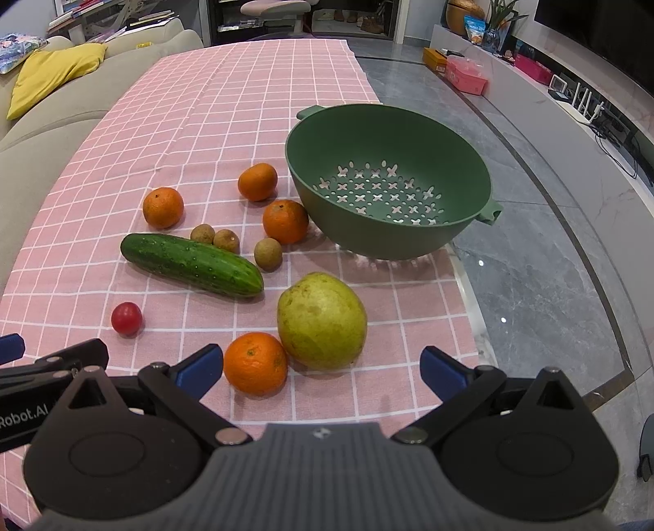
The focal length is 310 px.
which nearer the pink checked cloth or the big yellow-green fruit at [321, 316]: The big yellow-green fruit
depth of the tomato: 22.2 cm
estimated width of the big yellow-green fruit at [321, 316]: 6.0 cm
